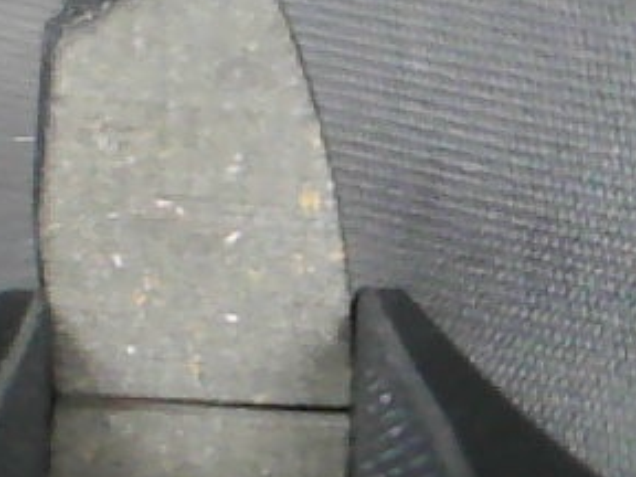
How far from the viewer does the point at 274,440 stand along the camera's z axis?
0.12m

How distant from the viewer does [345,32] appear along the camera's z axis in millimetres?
195

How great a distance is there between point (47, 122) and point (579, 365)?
0.11 meters

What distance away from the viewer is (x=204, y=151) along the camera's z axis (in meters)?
0.12

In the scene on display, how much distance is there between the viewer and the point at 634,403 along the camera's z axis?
0.19 m

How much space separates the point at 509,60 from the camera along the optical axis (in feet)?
0.63

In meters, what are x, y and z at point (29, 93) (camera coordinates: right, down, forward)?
(-0.055, -0.027, 0.203)

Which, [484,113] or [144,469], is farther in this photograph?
[484,113]

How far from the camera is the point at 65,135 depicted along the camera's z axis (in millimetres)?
118

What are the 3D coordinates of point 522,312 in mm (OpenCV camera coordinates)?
(34, 12, 193)

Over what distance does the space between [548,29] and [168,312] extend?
100 millimetres

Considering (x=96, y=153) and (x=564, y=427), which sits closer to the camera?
(x=96, y=153)

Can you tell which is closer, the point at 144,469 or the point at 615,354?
the point at 144,469

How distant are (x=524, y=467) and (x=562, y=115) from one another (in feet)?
0.37

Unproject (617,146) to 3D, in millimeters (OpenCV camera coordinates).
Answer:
(50, -16, 191)

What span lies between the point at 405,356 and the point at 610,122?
9.7cm

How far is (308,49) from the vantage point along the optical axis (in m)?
0.20

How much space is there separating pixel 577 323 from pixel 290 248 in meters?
0.09

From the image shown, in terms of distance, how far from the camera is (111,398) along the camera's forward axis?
0.12m

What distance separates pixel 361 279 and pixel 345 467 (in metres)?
0.07

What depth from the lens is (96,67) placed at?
11.9 cm
